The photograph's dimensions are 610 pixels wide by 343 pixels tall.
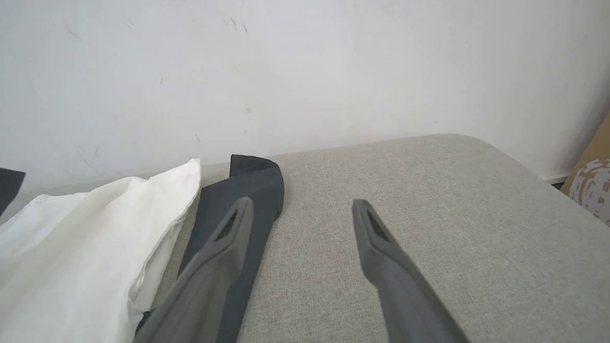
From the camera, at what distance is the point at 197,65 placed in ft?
1.604

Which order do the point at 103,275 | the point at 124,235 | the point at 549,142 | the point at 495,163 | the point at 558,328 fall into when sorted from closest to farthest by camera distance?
the point at 558,328 → the point at 103,275 → the point at 124,235 → the point at 495,163 → the point at 549,142

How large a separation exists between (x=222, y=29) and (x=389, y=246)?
1.638 feet

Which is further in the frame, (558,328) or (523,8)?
(523,8)

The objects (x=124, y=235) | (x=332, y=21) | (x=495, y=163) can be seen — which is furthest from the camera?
(x=332, y=21)

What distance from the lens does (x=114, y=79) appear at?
48.3cm

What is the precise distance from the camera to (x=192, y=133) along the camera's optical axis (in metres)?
0.570

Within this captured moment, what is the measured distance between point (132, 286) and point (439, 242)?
31.2 cm

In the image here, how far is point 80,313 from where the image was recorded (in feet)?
0.743

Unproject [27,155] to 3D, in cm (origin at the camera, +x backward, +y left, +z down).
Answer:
(-54.9, 62.0, -3.5)

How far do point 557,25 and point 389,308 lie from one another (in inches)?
30.57

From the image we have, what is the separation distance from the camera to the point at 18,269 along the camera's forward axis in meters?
0.275

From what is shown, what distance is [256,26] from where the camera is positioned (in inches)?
18.22

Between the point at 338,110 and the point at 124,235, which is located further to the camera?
the point at 338,110

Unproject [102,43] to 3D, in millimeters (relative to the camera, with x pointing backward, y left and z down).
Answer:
(-446, 359, -227)

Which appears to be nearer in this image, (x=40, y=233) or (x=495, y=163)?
(x=40, y=233)

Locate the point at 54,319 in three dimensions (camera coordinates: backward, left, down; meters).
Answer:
(-0.223, 0.230, 0.135)

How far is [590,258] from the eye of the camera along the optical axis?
245 millimetres

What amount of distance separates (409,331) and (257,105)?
1.759ft

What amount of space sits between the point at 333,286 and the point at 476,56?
0.582 meters

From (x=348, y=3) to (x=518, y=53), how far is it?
407 mm

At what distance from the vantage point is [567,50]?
567 mm

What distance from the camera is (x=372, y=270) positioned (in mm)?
85
